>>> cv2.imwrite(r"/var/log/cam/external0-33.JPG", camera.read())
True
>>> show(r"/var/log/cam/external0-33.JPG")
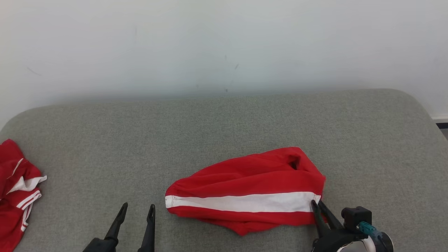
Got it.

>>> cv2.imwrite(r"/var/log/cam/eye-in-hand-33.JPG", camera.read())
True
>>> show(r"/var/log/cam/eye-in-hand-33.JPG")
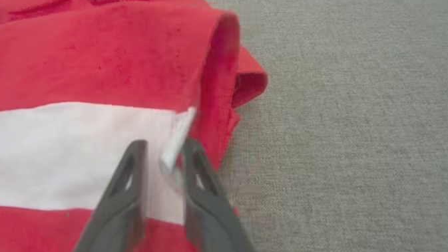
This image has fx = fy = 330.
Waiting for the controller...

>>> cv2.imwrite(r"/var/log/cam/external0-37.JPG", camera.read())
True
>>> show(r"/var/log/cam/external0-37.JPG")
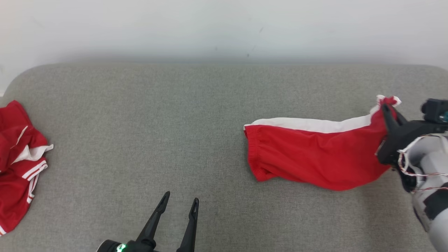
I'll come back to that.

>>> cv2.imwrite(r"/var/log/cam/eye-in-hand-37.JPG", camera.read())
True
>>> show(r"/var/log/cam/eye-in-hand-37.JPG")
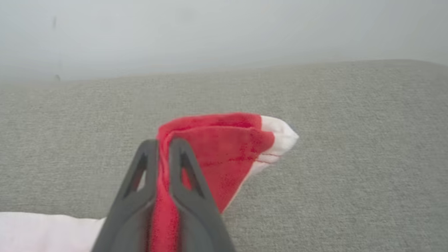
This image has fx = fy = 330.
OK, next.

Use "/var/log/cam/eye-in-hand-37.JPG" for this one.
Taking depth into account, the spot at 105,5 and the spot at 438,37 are 18 inches apart.
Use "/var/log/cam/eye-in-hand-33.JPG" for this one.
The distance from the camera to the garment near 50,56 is 5 inches.
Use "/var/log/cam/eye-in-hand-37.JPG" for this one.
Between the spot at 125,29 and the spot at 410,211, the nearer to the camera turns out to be the spot at 410,211.
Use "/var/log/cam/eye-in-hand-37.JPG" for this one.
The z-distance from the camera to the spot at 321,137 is 11 inches.
